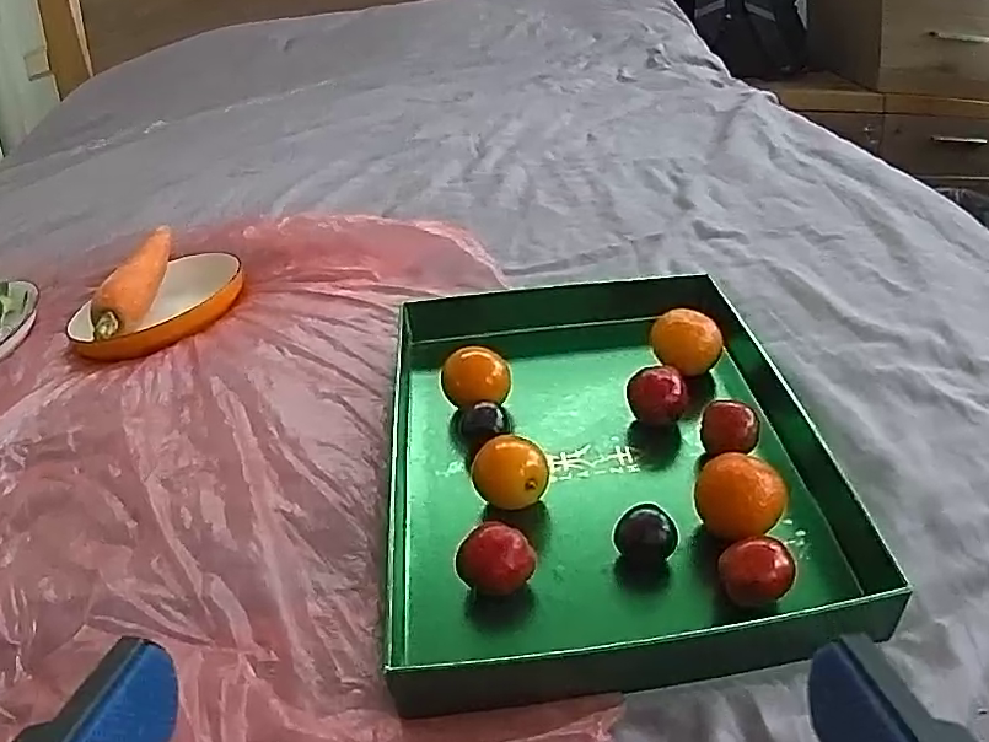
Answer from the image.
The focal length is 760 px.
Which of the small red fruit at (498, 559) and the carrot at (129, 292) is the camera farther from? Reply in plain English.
Of the small red fruit at (498, 559) and the carrot at (129, 292), the one with the larger depth is the carrot.
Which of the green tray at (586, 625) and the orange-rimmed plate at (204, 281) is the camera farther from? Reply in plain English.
Of the green tray at (586, 625) and the orange-rimmed plate at (204, 281), the one with the larger depth is the orange-rimmed plate.
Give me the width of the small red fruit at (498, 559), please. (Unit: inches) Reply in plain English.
The small red fruit at (498, 559) measures 1.3 inches across.
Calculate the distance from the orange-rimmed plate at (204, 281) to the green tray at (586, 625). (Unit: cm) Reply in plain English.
The orange-rimmed plate at (204, 281) and the green tray at (586, 625) sit about 50.2 centimetres from each other.
